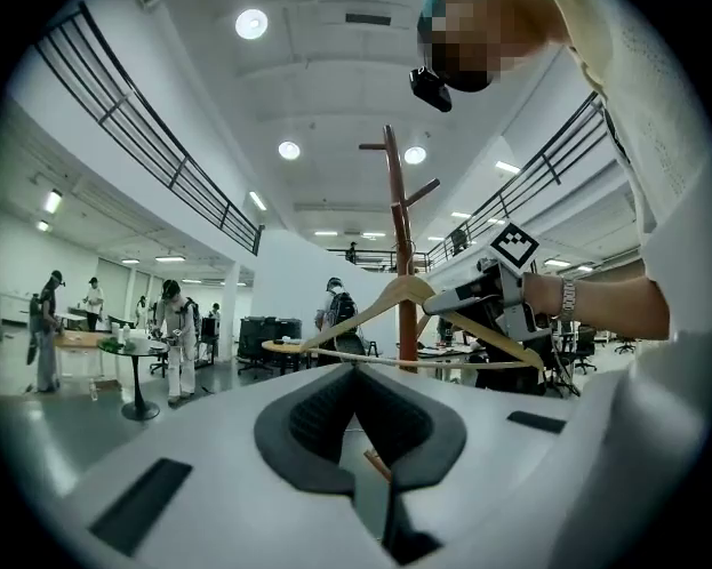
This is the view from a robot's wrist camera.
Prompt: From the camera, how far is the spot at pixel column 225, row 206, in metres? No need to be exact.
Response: 3.37 metres

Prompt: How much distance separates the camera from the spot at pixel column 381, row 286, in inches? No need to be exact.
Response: 201 inches

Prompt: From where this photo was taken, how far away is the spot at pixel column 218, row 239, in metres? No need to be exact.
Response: 3.16 metres

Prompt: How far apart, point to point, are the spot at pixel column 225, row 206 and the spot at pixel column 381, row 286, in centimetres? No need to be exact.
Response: 471 centimetres

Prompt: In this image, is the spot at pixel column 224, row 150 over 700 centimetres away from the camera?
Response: no

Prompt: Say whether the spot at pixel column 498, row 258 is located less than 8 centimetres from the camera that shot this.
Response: no

